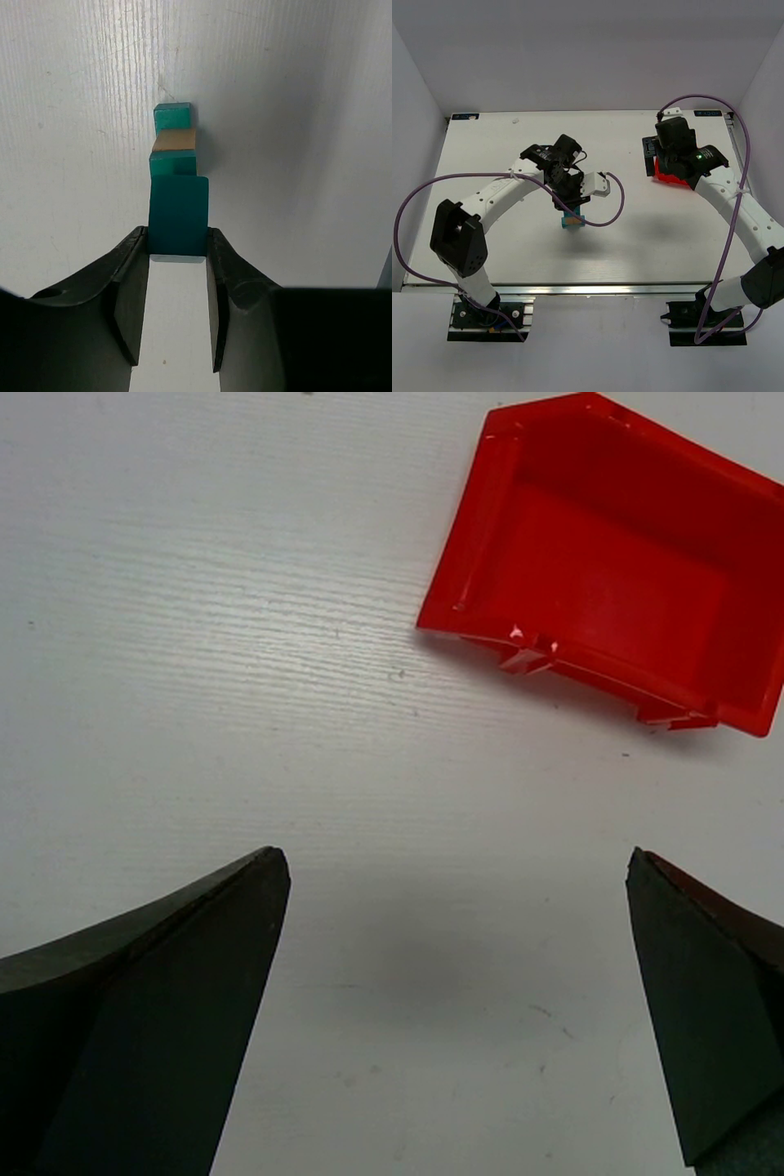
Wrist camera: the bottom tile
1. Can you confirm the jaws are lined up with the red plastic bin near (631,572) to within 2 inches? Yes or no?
no
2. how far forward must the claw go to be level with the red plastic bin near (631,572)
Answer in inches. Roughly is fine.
10
